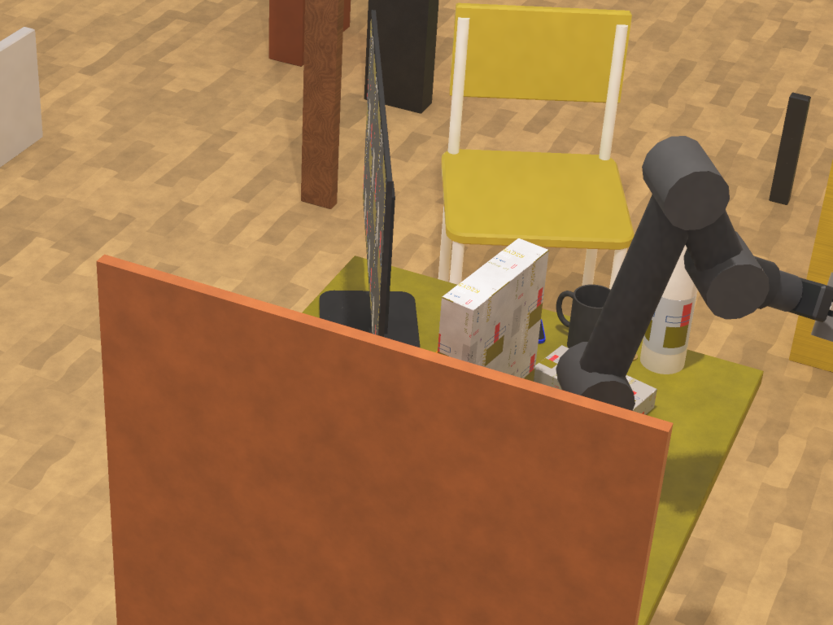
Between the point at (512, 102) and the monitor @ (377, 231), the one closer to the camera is the monitor @ (377, 231).
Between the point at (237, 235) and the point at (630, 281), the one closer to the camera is the point at (630, 281).
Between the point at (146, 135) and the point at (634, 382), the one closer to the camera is the point at (634, 382).
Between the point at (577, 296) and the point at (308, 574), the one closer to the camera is the point at (308, 574).
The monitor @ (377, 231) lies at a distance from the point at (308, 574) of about 0.57 m.
